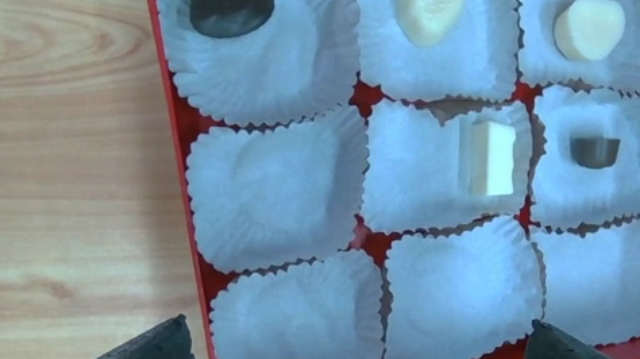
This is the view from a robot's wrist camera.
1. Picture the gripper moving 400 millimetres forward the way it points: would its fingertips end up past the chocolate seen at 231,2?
yes
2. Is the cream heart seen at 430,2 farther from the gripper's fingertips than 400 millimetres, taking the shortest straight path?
no
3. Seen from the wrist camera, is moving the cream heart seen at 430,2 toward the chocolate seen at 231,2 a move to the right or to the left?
left
